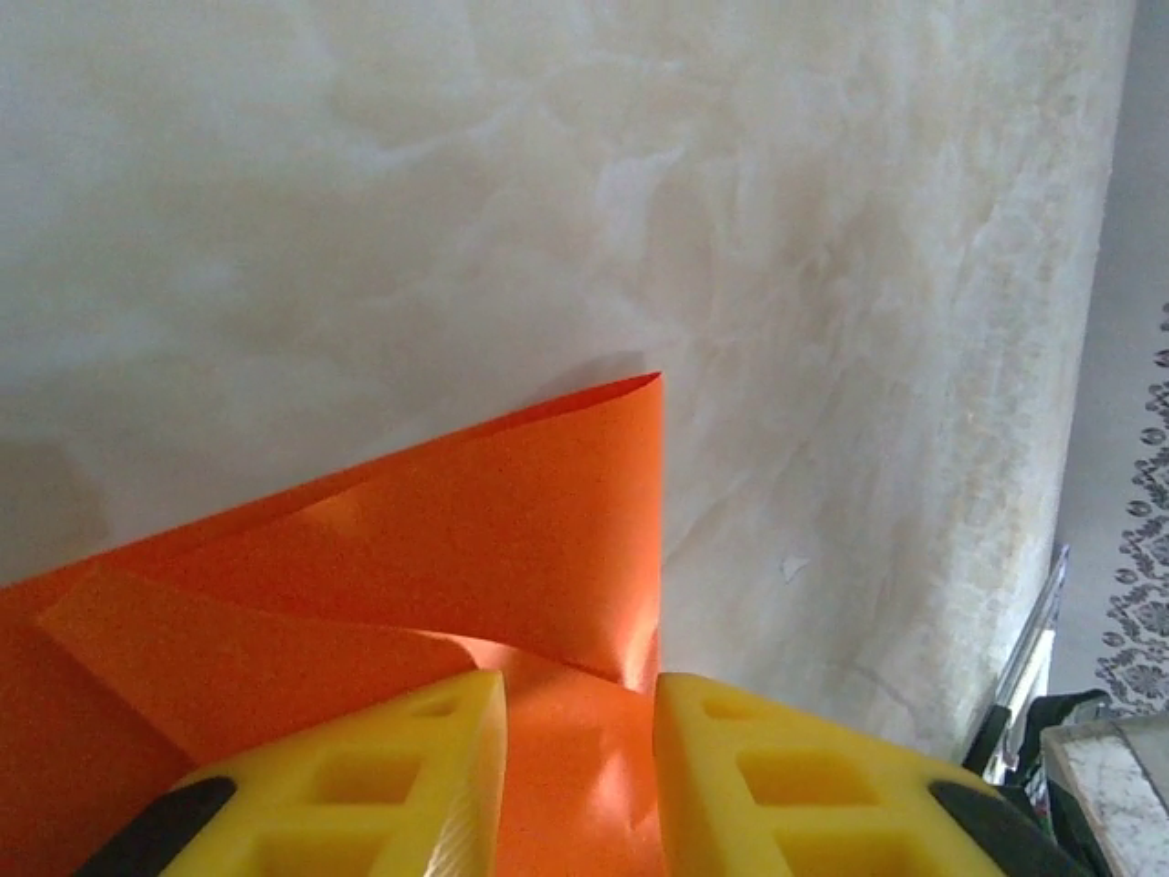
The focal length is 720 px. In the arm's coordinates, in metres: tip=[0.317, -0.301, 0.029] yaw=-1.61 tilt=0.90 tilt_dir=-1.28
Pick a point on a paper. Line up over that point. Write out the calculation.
Paper: at (455, 530)
Where the gripper would land: (534, 686)
Offset right in the image ~ -0.012 m
Offset up in the image ~ 0.025 m
Image right, in the arm's axes = (cos(yaw), sin(yaw)) = (cos(-1.61), sin(-1.61)) = (-0.039, -0.999)
Image up, in the arm's axes = (-sin(yaw), cos(yaw)) = (0.999, -0.039)
Move = offset right * image right + offset up * image up = -0.012 * (-0.039, -0.999) + 0.025 * (0.999, -0.039) = (0.025, 0.011) m
Goal = tip + move = (0.317, -0.301) + (0.025, 0.011) = (0.342, -0.290) m
Distance to move = sqrt(0.025**2 + 0.011**2) = 0.027 m
Lined up to begin with (within 0.02 m)? 0.027 >= 0.02, so no
